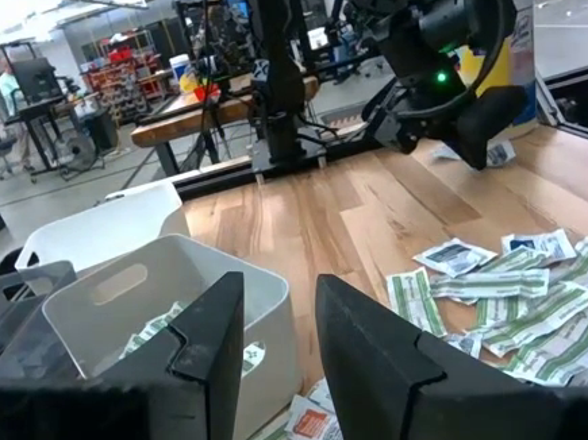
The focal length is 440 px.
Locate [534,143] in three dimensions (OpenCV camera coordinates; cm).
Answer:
(29.5, -9.4, 57.5)

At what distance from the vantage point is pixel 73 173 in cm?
400.6

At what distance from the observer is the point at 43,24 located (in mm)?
4045

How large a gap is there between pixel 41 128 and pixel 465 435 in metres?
4.713

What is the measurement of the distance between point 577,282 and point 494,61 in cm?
21.7

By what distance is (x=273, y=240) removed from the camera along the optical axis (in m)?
0.507

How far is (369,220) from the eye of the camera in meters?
0.495

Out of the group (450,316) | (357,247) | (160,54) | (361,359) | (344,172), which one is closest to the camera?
(361,359)

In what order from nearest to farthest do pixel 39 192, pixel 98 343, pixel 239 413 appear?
1. pixel 239 413
2. pixel 98 343
3. pixel 39 192

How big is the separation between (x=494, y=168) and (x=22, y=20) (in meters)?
4.847

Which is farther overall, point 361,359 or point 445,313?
point 445,313

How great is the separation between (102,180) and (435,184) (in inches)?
140.36

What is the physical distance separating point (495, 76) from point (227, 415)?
0.597 meters

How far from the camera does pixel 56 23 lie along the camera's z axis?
160.53 inches

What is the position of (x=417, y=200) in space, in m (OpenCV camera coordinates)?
(0.137, -0.022, 0.512)

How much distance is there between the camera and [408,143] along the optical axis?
531mm

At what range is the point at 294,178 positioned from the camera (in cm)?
68.4

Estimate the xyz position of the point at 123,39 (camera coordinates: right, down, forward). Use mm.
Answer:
(-1730, -1833, 4283)

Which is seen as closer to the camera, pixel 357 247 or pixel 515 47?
pixel 357 247

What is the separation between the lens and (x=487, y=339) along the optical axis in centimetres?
29.9

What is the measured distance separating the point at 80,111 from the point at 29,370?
14.543 feet

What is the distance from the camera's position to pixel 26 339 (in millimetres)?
375

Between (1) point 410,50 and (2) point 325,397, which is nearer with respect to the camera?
(2) point 325,397
